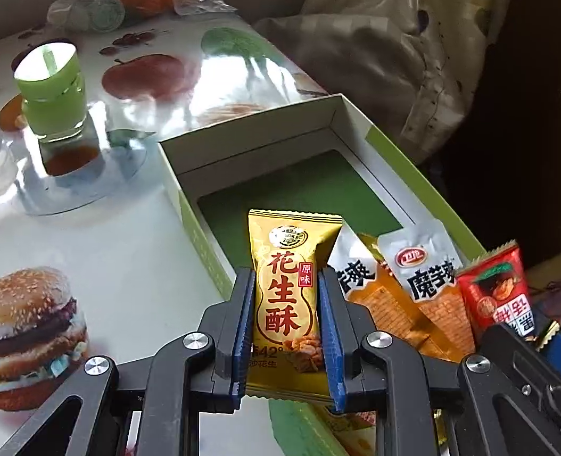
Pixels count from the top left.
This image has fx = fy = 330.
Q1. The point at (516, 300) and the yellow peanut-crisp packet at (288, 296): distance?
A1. Around 11.3 cm.

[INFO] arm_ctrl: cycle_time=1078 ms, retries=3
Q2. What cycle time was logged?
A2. The logged cycle time was 1078 ms.

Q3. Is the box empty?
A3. No, it has packets inside.

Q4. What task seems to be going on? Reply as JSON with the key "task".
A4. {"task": "moving a gold snack packet into or out of a green and white box"}

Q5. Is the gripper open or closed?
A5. The gripper is closed around something it is holding.

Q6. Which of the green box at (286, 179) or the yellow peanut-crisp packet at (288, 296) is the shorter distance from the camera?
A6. The yellow peanut-crisp packet.

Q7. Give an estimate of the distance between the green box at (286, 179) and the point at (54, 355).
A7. Around 18.6 cm.

